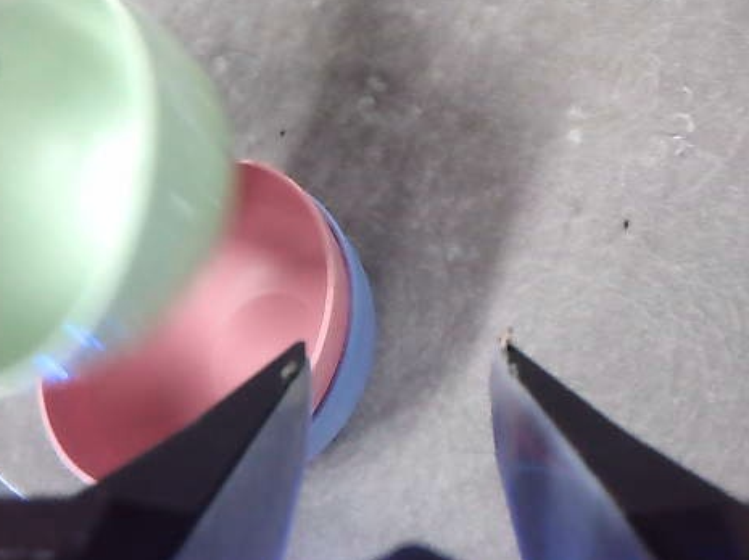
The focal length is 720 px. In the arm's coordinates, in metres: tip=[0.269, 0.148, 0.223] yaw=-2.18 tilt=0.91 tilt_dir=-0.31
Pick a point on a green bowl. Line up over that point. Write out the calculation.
Green bowl: pixel (62, 177)
Going straight down, the gripper lands at: (573, 498)
Gap right in the image ≈ -0.172 m
Gap up in the image ≈ 0.110 m
Image right, in the arm's axes = (cos(yaw), sin(yaw)) = (cos(-2.18), sin(-2.18)) = (-0.572, -0.820)
Image up, in the arm's axes = (-sin(yaw), cos(yaw)) = (0.820, -0.572)
Move = gap right · image right + gap up · image up = -0.172 · (-0.572, -0.820) + 0.110 · (0.820, -0.572) = (0.189, 0.078) m
Target = tip + move = (0.269, 0.148) + (0.189, 0.078) = (0.458, 0.226) m
Distance to move = √(0.189² + 0.078²) = 0.204 m
Lined up before moving (within 0.02 m)? 0.204 ≥ 0.02, so no
